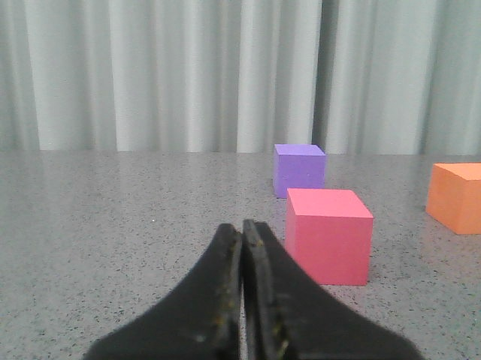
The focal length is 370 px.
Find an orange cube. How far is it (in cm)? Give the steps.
Position in the image: (456, 196)
Endpoints: (453, 163), (453, 232)
Apparent span = 232 - 163 = 69 px
True span ≈ 7.6 cm
Depth = focal length * true span / apparent span = 370 * 7.6 / 69 = 40.8 cm
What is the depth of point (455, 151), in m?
0.743
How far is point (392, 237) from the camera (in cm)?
38.1
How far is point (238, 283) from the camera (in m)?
0.100
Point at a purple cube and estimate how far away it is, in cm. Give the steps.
Position in the image: (300, 169)
Endpoints: (273, 171), (325, 171)
Apparent span = 325 - 273 = 52 px
True span ≈ 6.5 cm
Depth = focal length * true span / apparent span = 370 * 6.5 / 52 = 46.2 cm
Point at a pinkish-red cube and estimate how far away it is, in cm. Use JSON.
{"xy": [328, 235], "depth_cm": 28.6}
